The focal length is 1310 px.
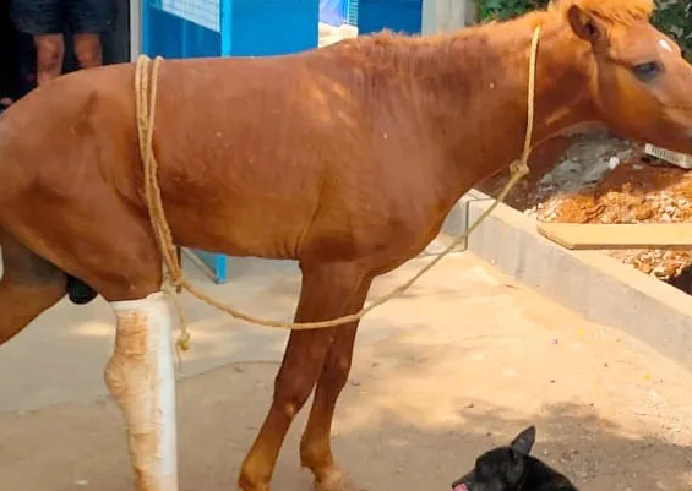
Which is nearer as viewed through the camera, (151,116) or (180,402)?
(151,116)

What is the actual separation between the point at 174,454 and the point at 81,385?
4.43 feet

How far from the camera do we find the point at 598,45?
11.9 feet

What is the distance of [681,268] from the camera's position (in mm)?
6487

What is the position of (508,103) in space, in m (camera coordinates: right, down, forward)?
(0.46, -0.40, 3.73)

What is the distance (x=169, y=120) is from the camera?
12.0ft

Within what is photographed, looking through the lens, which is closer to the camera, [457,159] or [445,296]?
[457,159]

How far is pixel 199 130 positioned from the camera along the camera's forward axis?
366 centimetres

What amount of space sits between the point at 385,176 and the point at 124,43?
541 centimetres

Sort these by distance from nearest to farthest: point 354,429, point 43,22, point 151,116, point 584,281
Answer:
point 151,116
point 354,429
point 584,281
point 43,22

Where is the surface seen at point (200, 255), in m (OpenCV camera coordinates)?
(-0.75, 0.05, 6.76)

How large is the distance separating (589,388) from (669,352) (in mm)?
465

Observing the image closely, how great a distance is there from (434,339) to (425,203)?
2.09 m

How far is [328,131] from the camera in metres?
3.68

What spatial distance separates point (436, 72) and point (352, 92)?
0.26m

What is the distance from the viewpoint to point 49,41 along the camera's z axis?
7.80 meters

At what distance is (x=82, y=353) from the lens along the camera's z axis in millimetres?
5387

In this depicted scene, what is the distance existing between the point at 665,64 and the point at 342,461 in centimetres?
175

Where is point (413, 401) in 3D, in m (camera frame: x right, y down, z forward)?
(0.26, 0.60, 5.04)

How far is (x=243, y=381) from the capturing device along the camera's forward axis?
16.9 feet

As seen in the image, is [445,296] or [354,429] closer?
[354,429]

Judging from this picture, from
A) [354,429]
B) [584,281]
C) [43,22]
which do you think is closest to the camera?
[354,429]

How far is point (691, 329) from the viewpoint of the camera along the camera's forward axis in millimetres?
5292
